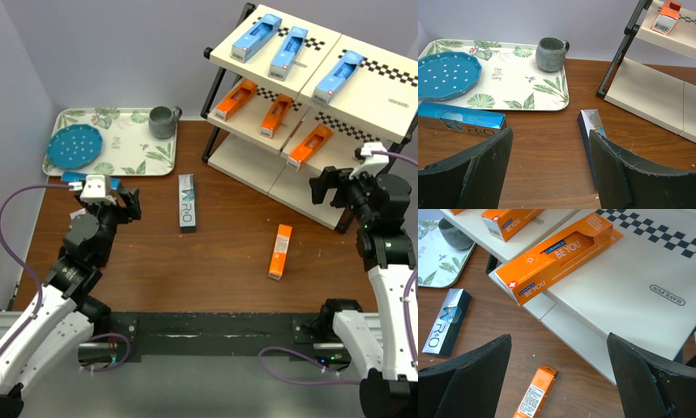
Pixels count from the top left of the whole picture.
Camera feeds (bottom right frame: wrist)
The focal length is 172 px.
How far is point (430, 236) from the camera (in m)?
0.66
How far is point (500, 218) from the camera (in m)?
0.24
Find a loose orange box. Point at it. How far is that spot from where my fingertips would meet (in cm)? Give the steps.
Where the fingertips would meet: at (558, 336), depth ≈ 14.9 cm
Loose orange box: at (533, 394), depth ≈ 35.3 cm
Forward = object depth − fingertip depth = 35.3 − 14.9 = 20.4 cm
Right of the fingertips ≈ -5.5 cm
Down from the fingertips ≈ 14.4 cm
Total distance = √(forward² + right² + down²) = √(20.4² + (-5.5)² + 14.4²) = 25.6 cm
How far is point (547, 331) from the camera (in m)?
0.45
